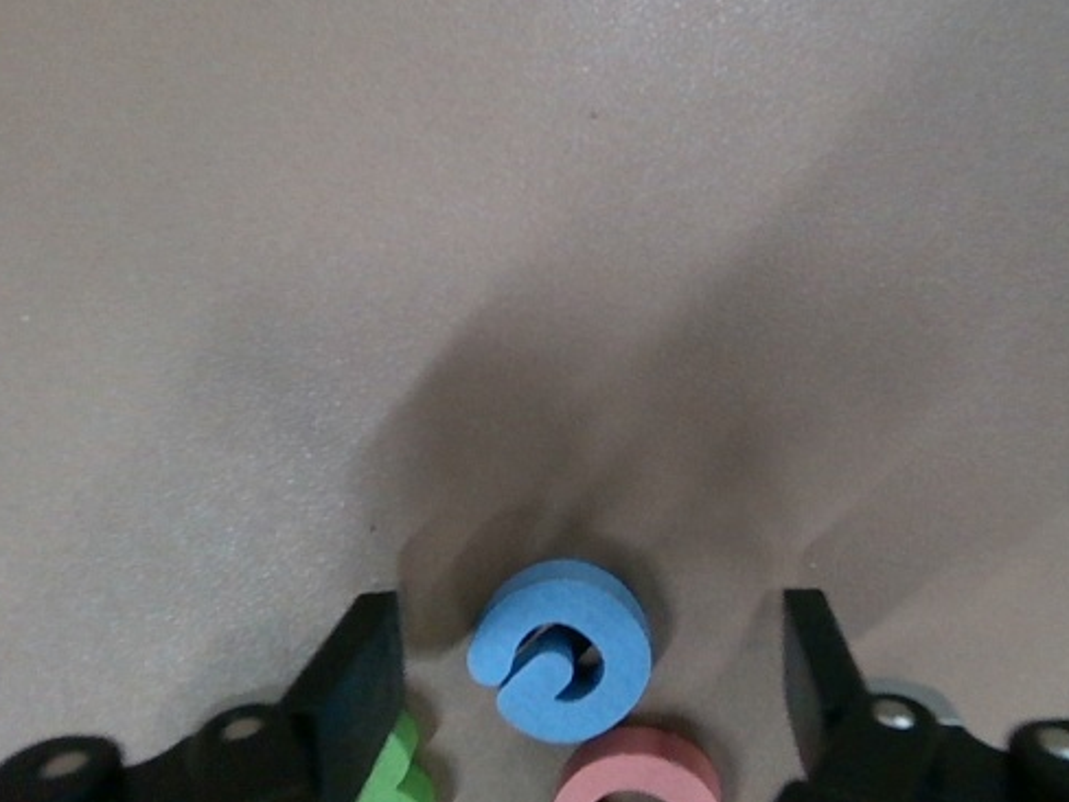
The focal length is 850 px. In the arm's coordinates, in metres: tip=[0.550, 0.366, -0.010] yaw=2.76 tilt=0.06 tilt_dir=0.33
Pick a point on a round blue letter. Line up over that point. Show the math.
Round blue letter: pixel (564, 649)
Going straight down, the gripper lands at: (590, 621)
Gap right in the picture ≈ -0.004 m
Gap up in the picture ≈ -0.001 m
Picture right, in the arm's axes = (cos(yaw), sin(yaw)) = (cos(2.76), sin(2.76)) = (-0.928, 0.372)
Picture up, in the arm's axes = (-sin(yaw), cos(yaw)) = (-0.372, -0.928)
Move = gap right * picture right + gap up * picture up = -0.004 * (-0.928, 0.372) + (-0.001) * (-0.372, -0.928) = (0.004, -0.001) m
Target = tip + move = (0.550, 0.366) + (0.004, -0.001) = (0.554, 0.365) m
Length of the move = sqrt(0.004^2 + (-0.001)^2) = 0.004 m
Lined up before the move (within 0.02 m)? 0.004 < 0.02, so yes
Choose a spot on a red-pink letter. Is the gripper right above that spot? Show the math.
Red-pink letter: pixel (636, 785)
Going straight down, the gripper lands at: (590, 621)
Gap right in the picture ≈ 0.009 m
Gap up in the picture ≈ -0.028 m
Picture right, in the arm's axes = (cos(yaw), sin(yaw)) = (cos(2.76), sin(2.76)) = (-0.928, 0.372)
Picture up, in the arm's axes = (-sin(yaw), cos(yaw)) = (-0.372, -0.928)
Move = gap right * picture right + gap up * picture up = 0.009 * (-0.928, 0.372) + (-0.028) * (-0.372, -0.928) = (0.002, 0.029) m
Target = tip + move = (0.550, 0.366) + (0.002, 0.029) = (0.552, 0.395) m
Length of the move = sqrt(0.002^2 + 0.029^2) = 0.029 m
Lined up (within 0.02 m)? 0.029 >= 0.02, so no
